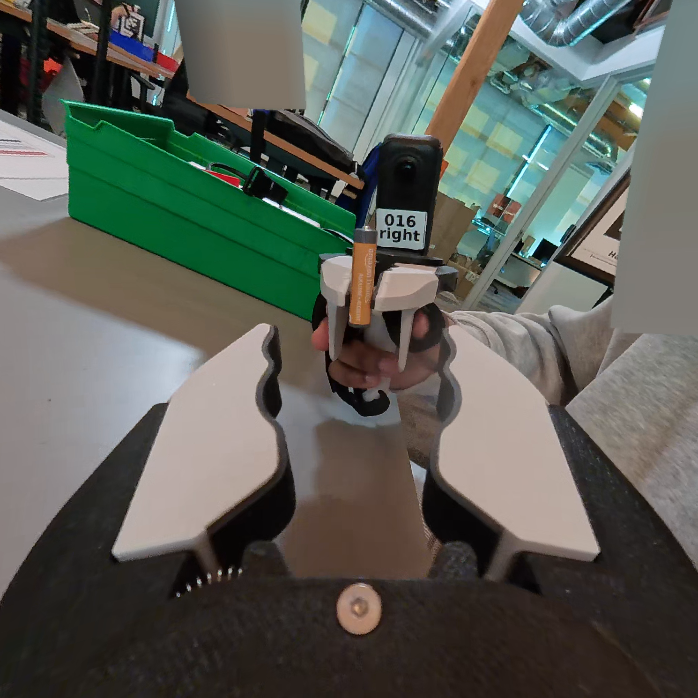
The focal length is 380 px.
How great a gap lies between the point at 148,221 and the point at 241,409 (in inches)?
14.51

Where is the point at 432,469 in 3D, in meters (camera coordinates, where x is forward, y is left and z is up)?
(0.073, -0.017, -0.024)

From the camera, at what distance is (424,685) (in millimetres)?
43

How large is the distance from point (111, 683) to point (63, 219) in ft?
1.48

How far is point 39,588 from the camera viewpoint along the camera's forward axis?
5.8 centimetres

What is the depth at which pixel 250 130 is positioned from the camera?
1.54 metres

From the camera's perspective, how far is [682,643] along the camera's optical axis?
4.8cm

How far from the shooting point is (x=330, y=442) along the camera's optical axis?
0.28m

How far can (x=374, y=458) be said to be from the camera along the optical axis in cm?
28.3

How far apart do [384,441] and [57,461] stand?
208mm

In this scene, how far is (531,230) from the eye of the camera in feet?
14.44

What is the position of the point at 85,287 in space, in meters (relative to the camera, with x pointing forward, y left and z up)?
(0.307, 0.205, 0.048)

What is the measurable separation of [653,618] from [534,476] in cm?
2.5

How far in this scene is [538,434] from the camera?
0.260 ft

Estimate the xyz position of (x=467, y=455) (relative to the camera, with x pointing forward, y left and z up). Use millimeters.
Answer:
(75, -24, -22)

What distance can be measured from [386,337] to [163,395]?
151 millimetres

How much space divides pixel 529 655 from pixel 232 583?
0.04 meters

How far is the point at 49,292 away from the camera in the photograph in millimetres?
282
